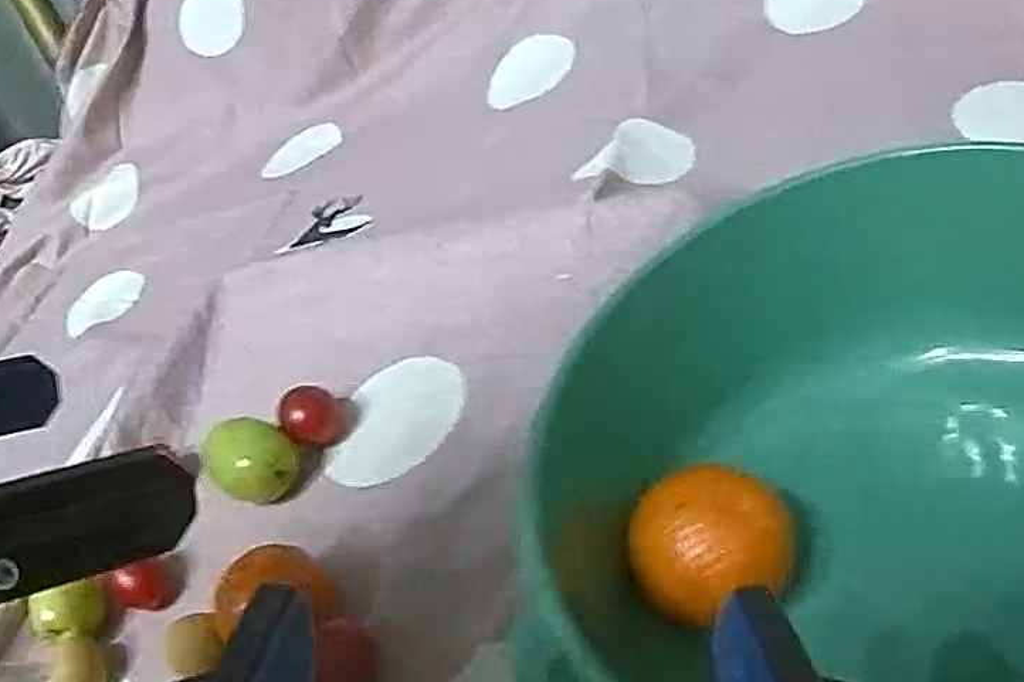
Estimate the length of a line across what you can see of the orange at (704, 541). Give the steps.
Real size ~ 4.5 cm
Edges: (634, 575), (784, 504)
Size in pixels = sqrt((784 - 634)**2 + (575 - 504)**2) = 166 px
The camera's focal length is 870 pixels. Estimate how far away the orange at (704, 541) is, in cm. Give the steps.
Distance = focal length * real size / size in pixels = 870 * 4.5 / 166 = 23.6 cm
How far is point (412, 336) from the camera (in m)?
0.405
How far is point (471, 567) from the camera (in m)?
0.284
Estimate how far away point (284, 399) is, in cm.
37.4
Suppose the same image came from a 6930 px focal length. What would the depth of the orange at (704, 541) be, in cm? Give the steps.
Distance = focal length * real size / size in pixels = 6930 * 4.5 / 166 = 187.9 cm
